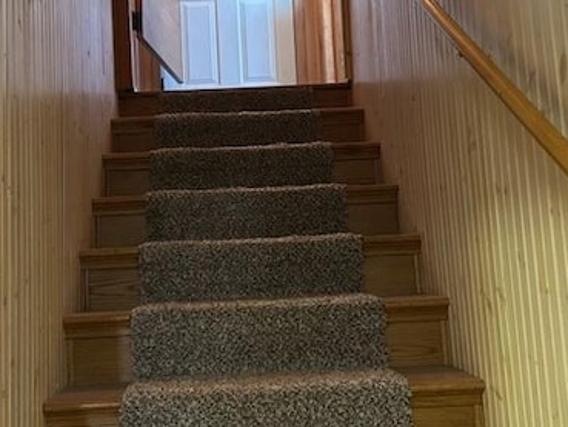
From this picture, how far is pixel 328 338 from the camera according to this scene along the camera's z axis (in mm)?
1985

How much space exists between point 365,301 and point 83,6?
1467 mm

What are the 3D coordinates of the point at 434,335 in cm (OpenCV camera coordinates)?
(41, 33, 207)

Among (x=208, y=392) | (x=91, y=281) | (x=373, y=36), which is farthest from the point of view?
(x=373, y=36)

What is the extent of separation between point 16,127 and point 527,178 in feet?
3.65

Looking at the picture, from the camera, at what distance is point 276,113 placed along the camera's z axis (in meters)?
2.98

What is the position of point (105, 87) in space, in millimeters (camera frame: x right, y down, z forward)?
(-726, -513, 2957)

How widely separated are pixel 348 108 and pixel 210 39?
6.01 ft

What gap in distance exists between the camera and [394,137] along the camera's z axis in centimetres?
257

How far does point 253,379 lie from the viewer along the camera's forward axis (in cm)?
185

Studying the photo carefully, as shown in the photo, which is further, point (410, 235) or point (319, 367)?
point (410, 235)

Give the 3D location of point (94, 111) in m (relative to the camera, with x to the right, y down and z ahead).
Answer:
(-0.70, -0.38, 2.69)

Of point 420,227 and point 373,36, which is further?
point 373,36

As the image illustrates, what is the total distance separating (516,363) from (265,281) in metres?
0.82

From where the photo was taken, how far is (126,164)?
9.02ft

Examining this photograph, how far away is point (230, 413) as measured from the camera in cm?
172

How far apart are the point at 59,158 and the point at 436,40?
1112 mm

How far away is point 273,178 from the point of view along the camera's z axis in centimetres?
272

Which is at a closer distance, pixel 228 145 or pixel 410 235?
pixel 410 235

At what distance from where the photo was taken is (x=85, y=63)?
257cm

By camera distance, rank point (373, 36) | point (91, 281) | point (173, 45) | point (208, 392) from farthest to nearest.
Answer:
1. point (173, 45)
2. point (373, 36)
3. point (91, 281)
4. point (208, 392)

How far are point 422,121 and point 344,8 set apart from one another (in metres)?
1.33

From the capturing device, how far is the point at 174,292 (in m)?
2.21
